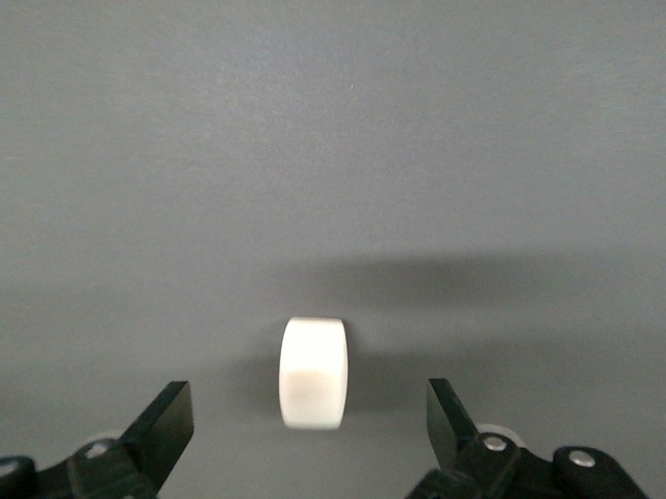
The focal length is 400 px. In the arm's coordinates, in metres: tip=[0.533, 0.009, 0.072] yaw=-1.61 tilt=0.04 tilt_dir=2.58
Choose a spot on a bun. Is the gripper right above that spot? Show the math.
Bun: at (312, 359)
Where the gripper would land: (319, 356)
Gap right in the picture ~ -0.004 m
Gap up in the picture ~ -0.001 m
Picture right, in the arm's axes = (cos(yaw), sin(yaw)) = (cos(-1.61), sin(-1.61)) = (-0.039, -0.999)
Picture up, in the arm's axes = (-sin(yaw), cos(yaw)) = (0.999, -0.039)
Move = gap right * picture right + gap up * picture up = -0.004 * (-0.039, -0.999) + (-0.001) * (0.999, -0.039) = (-0.001, 0.004) m
New position = tip + move = (0.533, 0.009) + (-0.001, 0.004) = (0.532, 0.013) m
Distance to move = sqrt((-0.001)**2 + 0.004**2) = 0.004 m
Lined up (within 0.02 m)? 0.004 < 0.02, so yes
